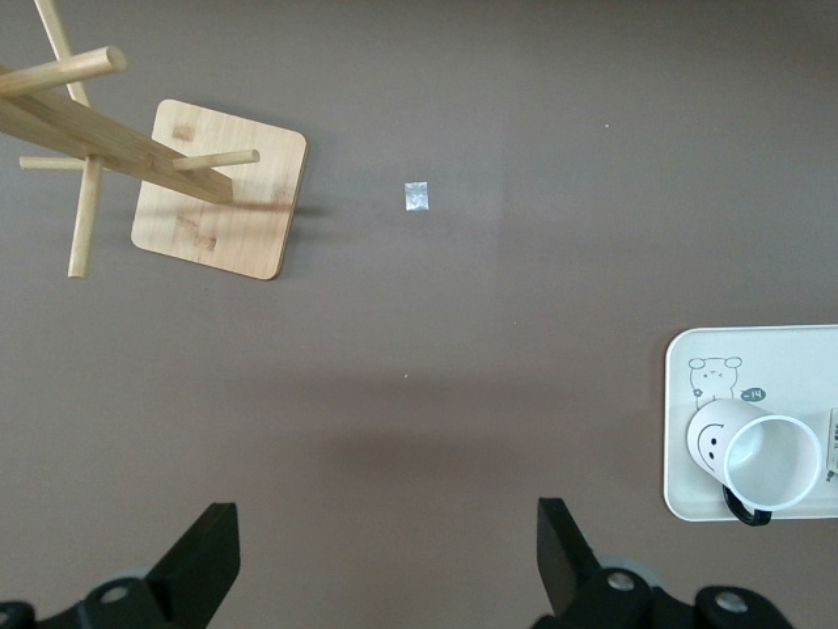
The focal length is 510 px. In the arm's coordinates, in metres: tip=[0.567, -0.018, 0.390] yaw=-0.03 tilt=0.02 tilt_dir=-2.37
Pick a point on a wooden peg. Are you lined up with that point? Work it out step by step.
Wooden peg: pixel (100, 62)
Spot straight below the gripper: (419, 340)
Error right in the image ~ -0.125 m
Error up in the image ~ 0.168 m
Image right, in the arm's axes = (cos(yaw), sin(yaw)) = (cos(-0.03), sin(-0.03)) = (1.000, -0.030)
Image up, in the arm's axes = (-sin(yaw), cos(yaw)) = (0.030, 1.000)
Move = error right * image right + error up * image up = -0.125 * (1.000, -0.030) + 0.168 * (0.030, 1.000) = (-0.120, 0.172) m
Target = tip + move = (0.567, -0.018) + (-0.120, 0.172) = (0.447, 0.154) m
Length of the move = sqrt((-0.120)**2 + 0.172**2) = 0.210 m
Lined up (within 0.02 m)? 0.210 >= 0.02, so no
